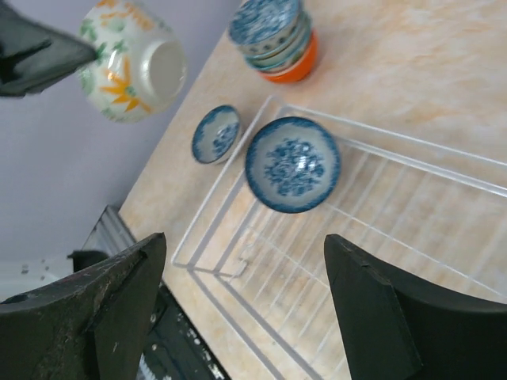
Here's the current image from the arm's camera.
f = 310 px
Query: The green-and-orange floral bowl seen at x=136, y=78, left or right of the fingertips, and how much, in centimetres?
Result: left: 10.0
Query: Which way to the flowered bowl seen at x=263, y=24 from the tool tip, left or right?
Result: right
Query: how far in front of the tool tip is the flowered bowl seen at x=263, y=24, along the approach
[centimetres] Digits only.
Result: 42.8
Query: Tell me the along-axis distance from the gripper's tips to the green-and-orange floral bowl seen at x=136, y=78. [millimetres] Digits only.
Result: 175
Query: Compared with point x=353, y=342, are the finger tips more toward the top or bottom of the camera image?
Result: top
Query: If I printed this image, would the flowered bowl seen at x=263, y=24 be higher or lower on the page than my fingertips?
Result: higher
